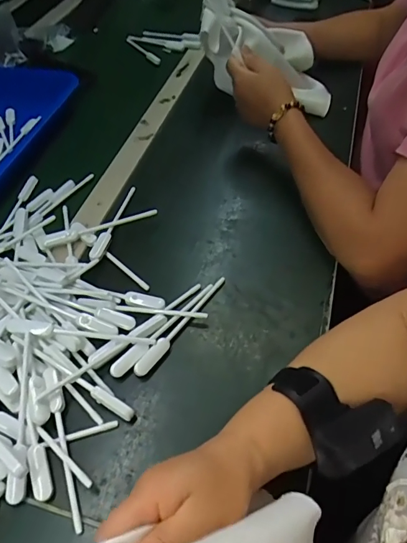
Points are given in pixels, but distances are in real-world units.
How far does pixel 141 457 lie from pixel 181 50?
0.813m

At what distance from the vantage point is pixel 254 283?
484 millimetres

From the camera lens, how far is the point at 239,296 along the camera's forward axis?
18.62 inches

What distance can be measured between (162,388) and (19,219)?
29.6cm

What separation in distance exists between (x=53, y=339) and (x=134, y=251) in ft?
0.485

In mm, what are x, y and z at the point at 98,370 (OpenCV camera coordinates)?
(-103, 97, 420)

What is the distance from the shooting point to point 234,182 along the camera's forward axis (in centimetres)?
61.7

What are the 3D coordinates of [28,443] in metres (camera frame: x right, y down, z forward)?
(-0.152, 0.149, 0.372)

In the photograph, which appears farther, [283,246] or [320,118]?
[320,118]

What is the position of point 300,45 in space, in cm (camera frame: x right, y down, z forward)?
(16.2, -37.8, 71.5)

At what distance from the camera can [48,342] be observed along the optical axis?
42.3cm

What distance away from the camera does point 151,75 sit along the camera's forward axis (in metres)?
0.846

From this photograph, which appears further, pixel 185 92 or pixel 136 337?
pixel 185 92

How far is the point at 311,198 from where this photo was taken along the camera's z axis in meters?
0.525

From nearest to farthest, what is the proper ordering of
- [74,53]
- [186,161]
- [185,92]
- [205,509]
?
[205,509], [186,161], [185,92], [74,53]

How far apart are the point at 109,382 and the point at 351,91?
0.619m

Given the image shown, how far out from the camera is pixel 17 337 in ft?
1.368

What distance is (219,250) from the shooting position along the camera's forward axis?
517mm

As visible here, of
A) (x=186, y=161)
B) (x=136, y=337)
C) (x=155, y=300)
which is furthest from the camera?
(x=186, y=161)

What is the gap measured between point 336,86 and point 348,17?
12.2 centimetres

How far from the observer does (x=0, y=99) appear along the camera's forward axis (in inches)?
29.66

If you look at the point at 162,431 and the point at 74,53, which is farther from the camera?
the point at 74,53

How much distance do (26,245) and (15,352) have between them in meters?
0.168
